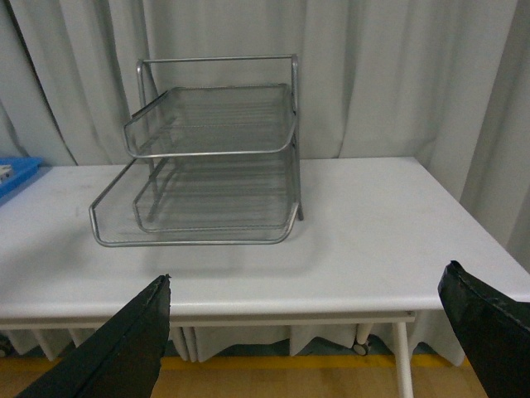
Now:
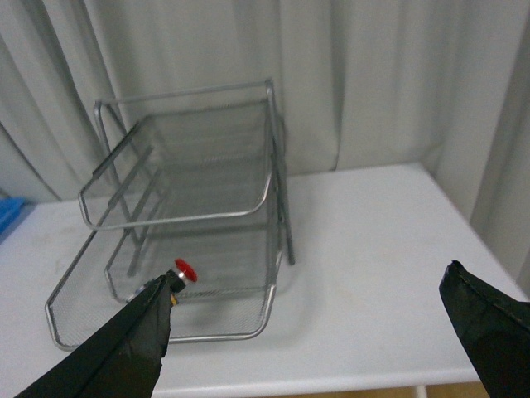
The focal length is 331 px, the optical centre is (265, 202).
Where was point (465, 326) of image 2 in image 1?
on the gripper
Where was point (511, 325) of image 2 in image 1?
on the gripper
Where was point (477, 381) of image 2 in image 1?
on the gripper
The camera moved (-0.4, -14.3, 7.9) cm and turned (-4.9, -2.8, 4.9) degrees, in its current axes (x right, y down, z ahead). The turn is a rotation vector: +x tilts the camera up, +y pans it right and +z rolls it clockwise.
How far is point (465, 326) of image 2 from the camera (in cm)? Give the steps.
Same point in image 1: it moves with the camera, so can't triangulate
Depth ≈ 7.9 cm
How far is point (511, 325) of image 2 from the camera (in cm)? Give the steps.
Same point in image 1: it moves with the camera, so can't triangulate
Depth ≈ 7.1 cm
